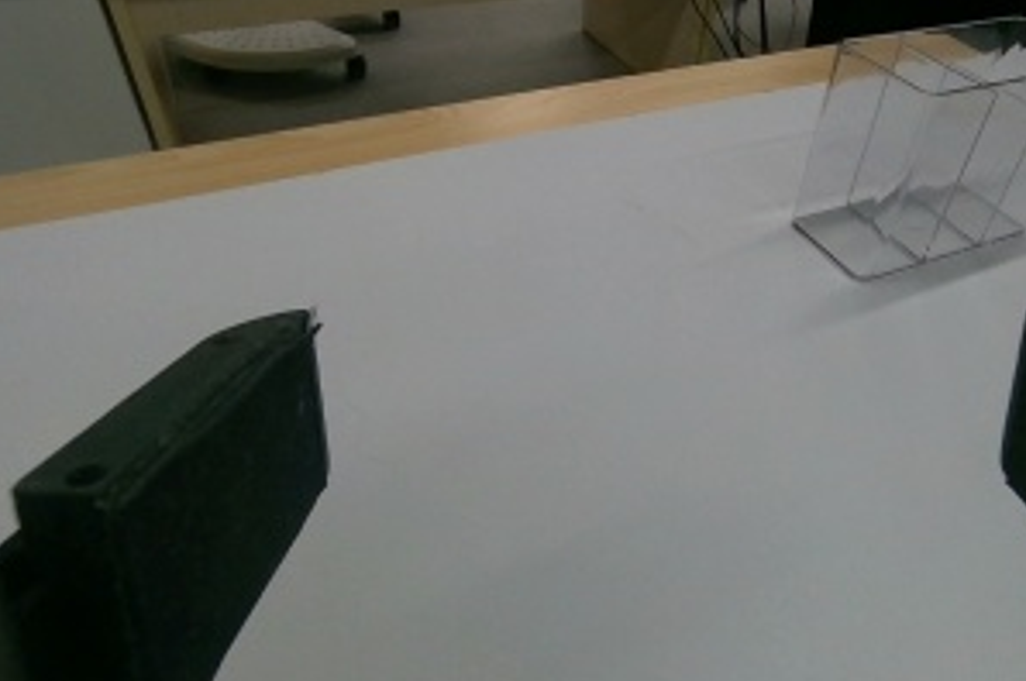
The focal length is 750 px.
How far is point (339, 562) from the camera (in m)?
0.240
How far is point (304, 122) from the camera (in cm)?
165.9
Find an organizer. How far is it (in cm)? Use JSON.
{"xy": [951, 115], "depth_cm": 31.6}
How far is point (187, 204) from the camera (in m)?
0.387
